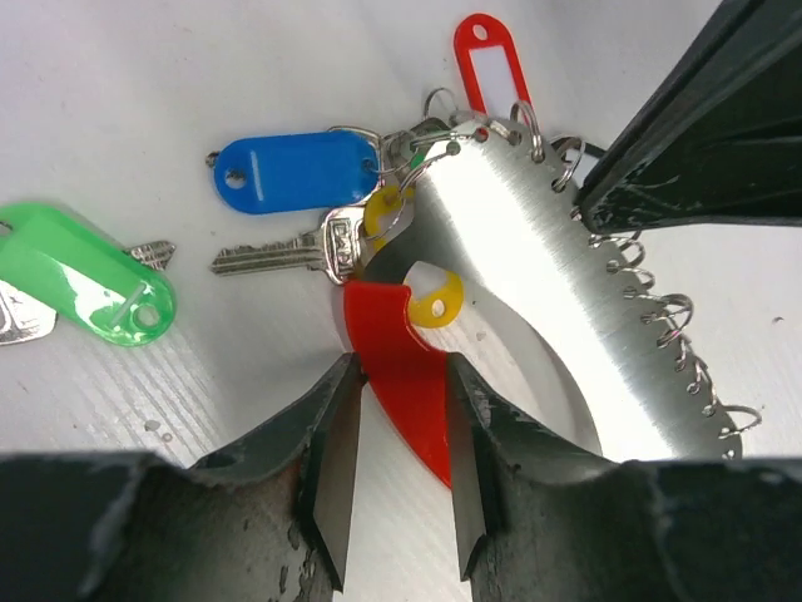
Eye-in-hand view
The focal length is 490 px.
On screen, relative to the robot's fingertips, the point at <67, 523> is lower.
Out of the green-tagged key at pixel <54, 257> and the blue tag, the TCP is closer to the blue tag.
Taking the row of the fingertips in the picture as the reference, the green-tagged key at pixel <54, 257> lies above it.
